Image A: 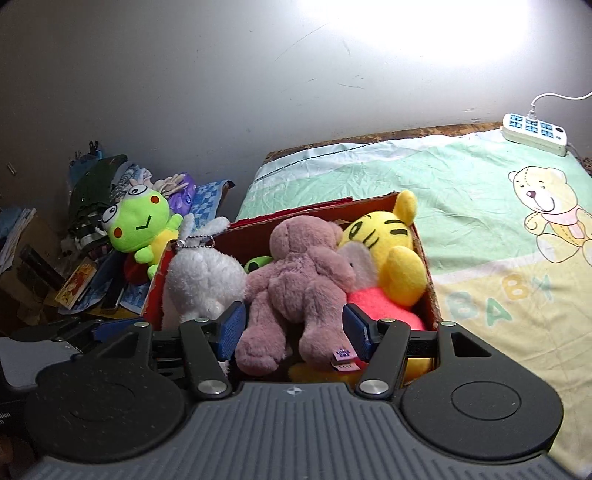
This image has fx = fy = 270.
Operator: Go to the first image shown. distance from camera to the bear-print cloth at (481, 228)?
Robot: Roughly 13.8 inches.
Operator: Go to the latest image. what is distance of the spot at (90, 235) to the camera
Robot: Roughly 23.9 inches.
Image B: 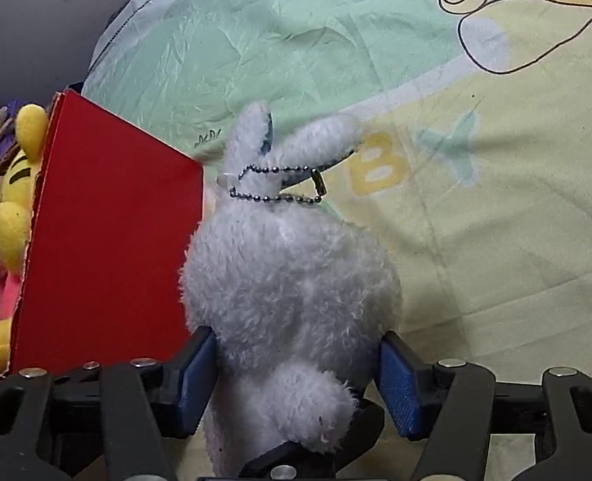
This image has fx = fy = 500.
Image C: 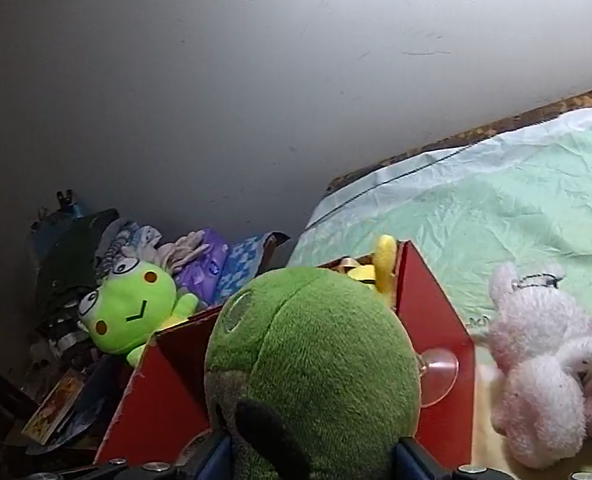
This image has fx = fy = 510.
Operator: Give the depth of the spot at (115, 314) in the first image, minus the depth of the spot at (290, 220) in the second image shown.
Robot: 14.6 inches.
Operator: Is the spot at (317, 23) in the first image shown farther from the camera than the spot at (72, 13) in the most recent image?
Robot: No.
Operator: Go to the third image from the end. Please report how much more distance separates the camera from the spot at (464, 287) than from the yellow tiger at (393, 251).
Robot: Roughly 4.0 inches.
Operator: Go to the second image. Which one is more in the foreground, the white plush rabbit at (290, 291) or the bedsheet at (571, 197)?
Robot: The white plush rabbit.
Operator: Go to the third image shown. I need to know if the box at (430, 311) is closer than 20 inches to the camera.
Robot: Yes.
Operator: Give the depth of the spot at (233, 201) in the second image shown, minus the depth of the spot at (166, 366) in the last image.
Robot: -14.8 inches.
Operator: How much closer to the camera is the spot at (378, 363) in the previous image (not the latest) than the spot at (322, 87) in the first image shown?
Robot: 17.1 inches.
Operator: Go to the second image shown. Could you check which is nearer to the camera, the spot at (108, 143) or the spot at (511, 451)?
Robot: The spot at (511, 451).
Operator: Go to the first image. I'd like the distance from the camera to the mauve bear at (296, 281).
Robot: Roughly 8.7 inches.
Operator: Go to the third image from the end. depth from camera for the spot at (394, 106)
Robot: Roughly 22.6 inches.
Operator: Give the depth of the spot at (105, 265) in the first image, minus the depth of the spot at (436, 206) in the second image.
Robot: 12.8 inches.
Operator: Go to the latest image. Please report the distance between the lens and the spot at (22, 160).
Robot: Roughly 44.5 inches.
